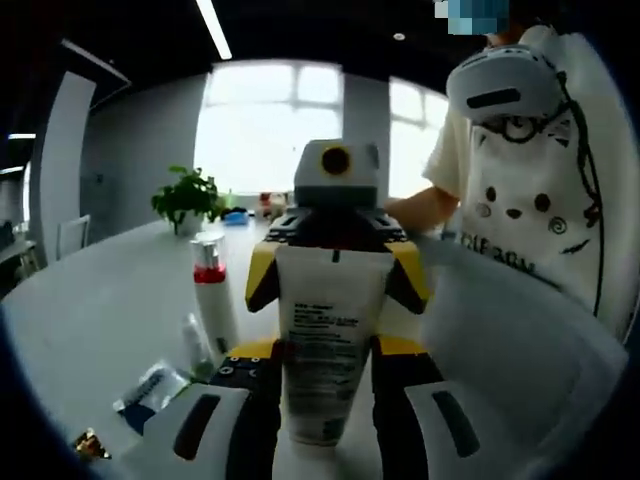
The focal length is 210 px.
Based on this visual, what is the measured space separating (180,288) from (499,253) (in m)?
0.585

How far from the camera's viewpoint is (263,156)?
7.202ft

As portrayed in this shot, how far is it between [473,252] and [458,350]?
12.7 centimetres

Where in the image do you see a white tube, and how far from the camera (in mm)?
[322,340], 101 mm

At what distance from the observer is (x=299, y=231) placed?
152 mm

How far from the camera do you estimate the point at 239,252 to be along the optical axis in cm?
68.6

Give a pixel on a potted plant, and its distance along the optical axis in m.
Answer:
(188,195), 0.810 m

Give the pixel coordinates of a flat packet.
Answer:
(150, 385)

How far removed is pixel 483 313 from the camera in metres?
0.185

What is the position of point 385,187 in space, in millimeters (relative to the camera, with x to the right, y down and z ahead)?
(747, -650, 2518)

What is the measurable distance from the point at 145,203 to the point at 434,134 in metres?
3.951

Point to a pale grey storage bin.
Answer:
(520, 340)

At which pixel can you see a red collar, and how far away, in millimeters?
[210, 274], 203 millimeters

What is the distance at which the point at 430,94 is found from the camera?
7.320ft

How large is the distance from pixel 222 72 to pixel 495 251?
9.932ft

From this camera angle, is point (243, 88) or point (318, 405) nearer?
point (318, 405)

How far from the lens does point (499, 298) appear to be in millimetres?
173

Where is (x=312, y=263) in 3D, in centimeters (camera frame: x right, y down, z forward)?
(-0.6, 1.1, 9.7)

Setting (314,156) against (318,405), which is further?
(314,156)

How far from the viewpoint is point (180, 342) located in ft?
0.787

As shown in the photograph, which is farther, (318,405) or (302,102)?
(302,102)

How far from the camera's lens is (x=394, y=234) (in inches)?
5.64
